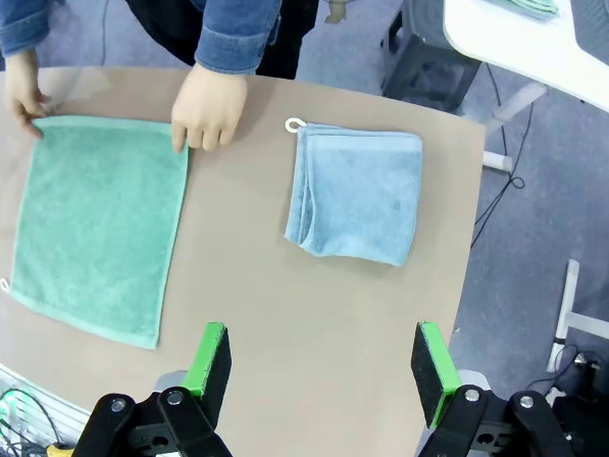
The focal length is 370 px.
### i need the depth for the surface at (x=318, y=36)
58.0 in from the camera.

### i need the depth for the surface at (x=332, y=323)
19.8 in from the camera.

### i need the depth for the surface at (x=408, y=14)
40.6 in from the camera.

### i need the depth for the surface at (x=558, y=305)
52.3 in from the camera.

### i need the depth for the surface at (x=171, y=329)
20.3 in from the camera.

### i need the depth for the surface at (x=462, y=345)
52.9 in from the camera.

